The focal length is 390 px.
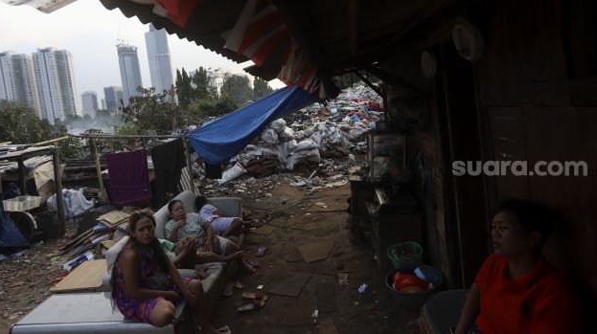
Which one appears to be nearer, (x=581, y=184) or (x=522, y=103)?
(x=581, y=184)

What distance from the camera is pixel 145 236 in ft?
10.4

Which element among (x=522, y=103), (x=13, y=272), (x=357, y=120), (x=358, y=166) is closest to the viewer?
(x=522, y=103)

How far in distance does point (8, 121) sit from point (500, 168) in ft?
57.9

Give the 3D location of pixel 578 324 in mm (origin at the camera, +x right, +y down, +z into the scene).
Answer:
(1017, 575, 1413)

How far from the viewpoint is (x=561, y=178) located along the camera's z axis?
1611 millimetres

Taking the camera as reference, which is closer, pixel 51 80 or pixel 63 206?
pixel 63 206

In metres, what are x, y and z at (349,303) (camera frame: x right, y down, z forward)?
(0.55, 1.48, 4.17)

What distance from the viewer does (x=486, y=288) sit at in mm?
1841

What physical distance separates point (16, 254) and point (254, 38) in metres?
7.38

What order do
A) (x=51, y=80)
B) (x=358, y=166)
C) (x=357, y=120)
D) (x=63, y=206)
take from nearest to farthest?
1. (x=63, y=206)
2. (x=358, y=166)
3. (x=357, y=120)
4. (x=51, y=80)

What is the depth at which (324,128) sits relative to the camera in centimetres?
1265

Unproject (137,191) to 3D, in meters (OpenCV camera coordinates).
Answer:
(-3.01, 0.47, 7.16)

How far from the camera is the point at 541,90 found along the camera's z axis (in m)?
1.68

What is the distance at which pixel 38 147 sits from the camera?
24.7ft

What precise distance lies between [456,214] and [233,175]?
25.6ft

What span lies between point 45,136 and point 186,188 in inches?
370

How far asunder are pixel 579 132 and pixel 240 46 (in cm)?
140

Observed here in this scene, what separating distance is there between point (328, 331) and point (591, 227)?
2793 mm

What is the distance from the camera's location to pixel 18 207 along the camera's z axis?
290 inches

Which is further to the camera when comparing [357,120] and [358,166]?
[357,120]

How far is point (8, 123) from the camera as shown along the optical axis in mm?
14660

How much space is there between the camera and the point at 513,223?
1.59 meters
